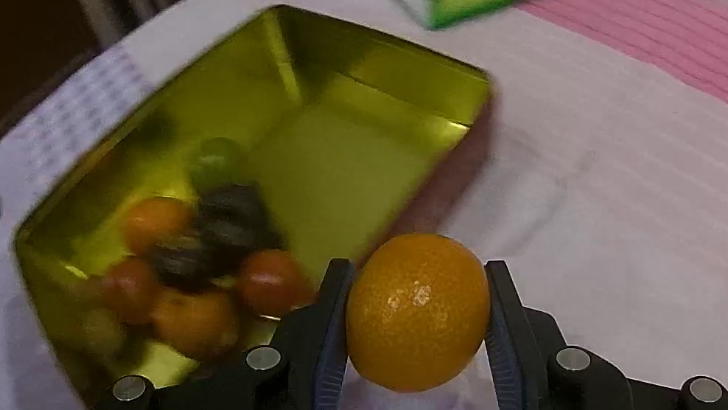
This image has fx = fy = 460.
Query: Project the centers of the green fruit at (219, 162) and the orange fruit at (419, 301) onto the image's horizontal axis. Which end of the resulting interval, left or right, comes from the green fruit at (219, 162)? Return JSON.
Result: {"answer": "left"}
Query: If this image were mirrored left-to-right, would the green fruit at (219, 162) then be to the right or left of the orange fruit at (419, 301)? Return JSON.
Result: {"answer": "right"}
Query: With two side-by-side cameras at this spot, which would have the smaller pixel offset between views: the orange fruit at (419, 301) or the green fruit at (219, 162)? Return JSON.
Result: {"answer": "the green fruit"}
